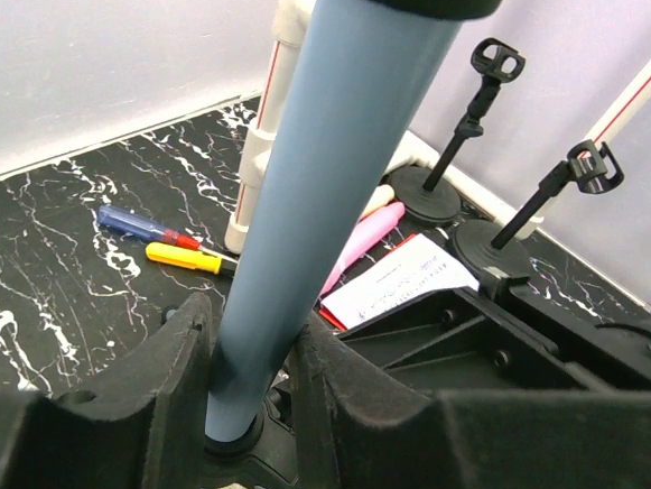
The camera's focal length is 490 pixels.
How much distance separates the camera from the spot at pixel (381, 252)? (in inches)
It's about 24.9 inches away.

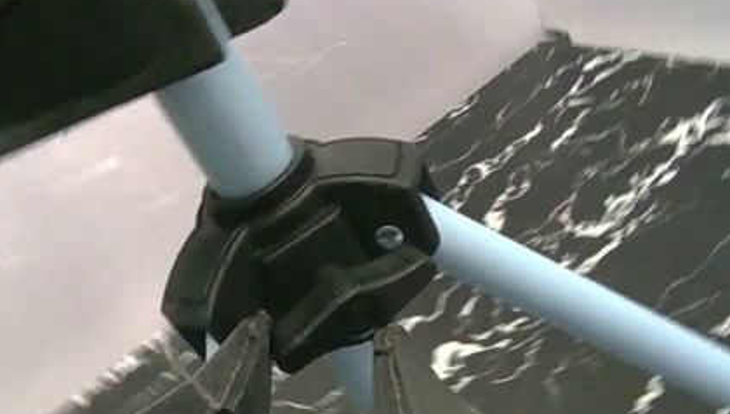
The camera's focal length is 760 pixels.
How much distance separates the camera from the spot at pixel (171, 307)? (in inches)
It's about 6.1 inches away.

